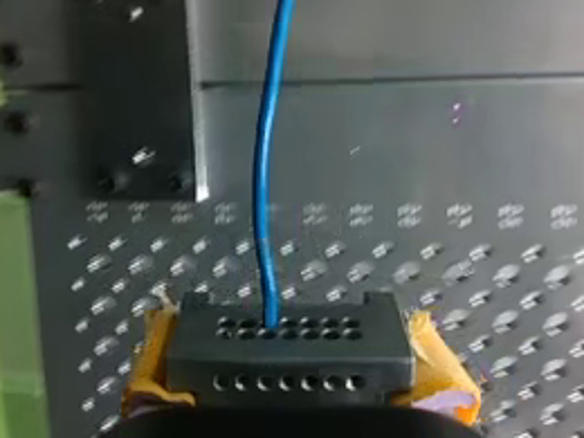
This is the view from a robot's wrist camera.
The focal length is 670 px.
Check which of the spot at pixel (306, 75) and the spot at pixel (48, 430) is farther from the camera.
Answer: spot at pixel (48, 430)
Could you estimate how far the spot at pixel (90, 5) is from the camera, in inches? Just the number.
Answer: 11.3
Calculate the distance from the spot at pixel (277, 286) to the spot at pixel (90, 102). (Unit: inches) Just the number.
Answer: 4.5
